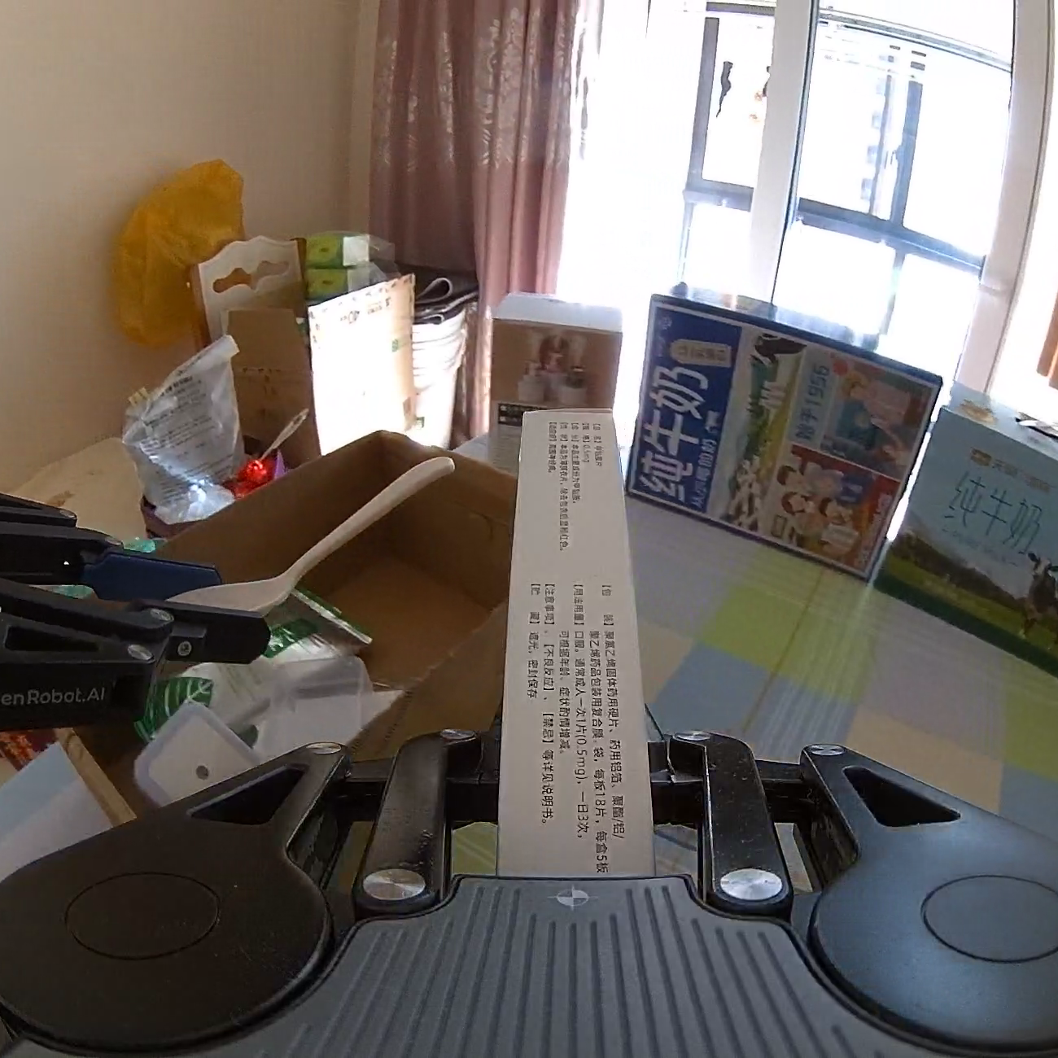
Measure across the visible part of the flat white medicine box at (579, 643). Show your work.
Real size ≈ 2.2 cm
Edges: (507, 643), (638, 643)
Size in the image = 638 - 507 = 131 px
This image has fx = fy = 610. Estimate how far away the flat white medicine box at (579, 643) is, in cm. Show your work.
Depth = focal length * real size / size in the image = 610 * 2.2 / 131 = 10.2 cm
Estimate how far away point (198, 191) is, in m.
1.095
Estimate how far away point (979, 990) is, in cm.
3.4
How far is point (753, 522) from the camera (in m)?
0.605
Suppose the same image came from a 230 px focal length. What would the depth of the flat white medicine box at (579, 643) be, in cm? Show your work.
Depth = focal length * real size / size in the image = 230 * 2.2 / 131 = 3.9 cm
